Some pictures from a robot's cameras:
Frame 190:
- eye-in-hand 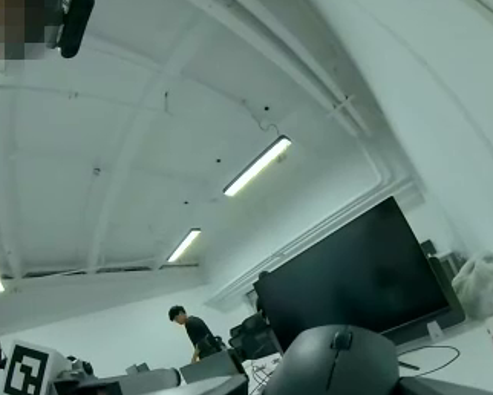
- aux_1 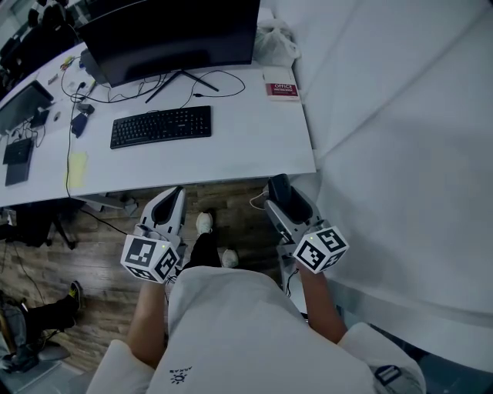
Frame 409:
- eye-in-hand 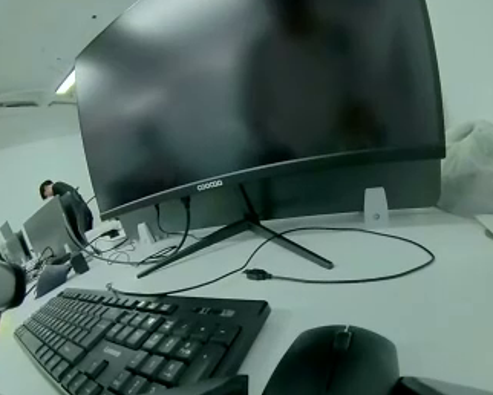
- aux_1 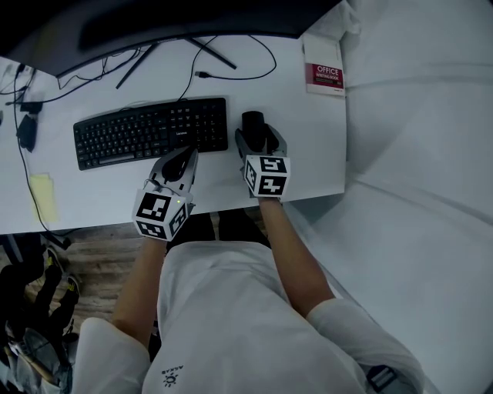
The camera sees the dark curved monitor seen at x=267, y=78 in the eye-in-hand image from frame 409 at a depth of 0.3 meters.
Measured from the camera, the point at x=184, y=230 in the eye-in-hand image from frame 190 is 4.9 meters away.
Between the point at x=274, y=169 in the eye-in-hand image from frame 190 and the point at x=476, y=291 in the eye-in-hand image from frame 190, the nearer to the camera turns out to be the point at x=476, y=291 in the eye-in-hand image from frame 190.
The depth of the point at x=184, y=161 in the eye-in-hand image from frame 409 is 0.4 meters.
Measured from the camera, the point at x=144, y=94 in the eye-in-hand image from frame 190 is 2.4 meters away.
